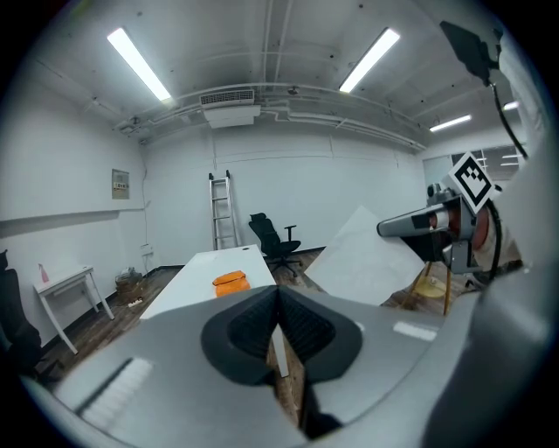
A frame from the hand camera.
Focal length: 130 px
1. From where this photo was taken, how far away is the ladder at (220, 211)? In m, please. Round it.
2.36 m
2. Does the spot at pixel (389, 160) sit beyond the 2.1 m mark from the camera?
yes
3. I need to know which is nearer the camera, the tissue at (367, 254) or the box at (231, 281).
the tissue
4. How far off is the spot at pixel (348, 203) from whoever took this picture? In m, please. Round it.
2.72 m
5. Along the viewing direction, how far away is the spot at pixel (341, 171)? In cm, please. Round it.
261 cm
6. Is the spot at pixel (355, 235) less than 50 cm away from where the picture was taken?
yes
